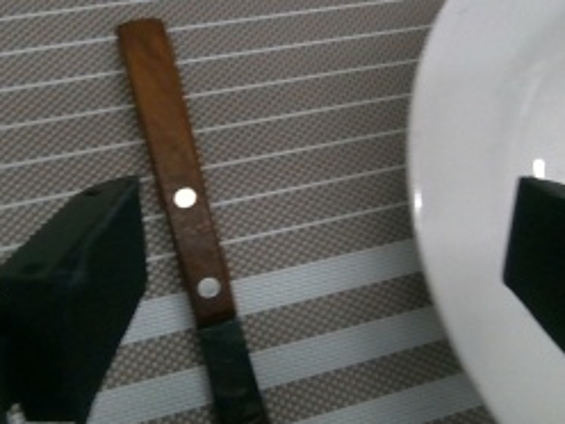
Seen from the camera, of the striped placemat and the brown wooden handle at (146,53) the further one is the striped placemat.
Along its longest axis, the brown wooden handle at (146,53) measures 99 millimeters.
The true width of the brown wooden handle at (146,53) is 14 millimeters.
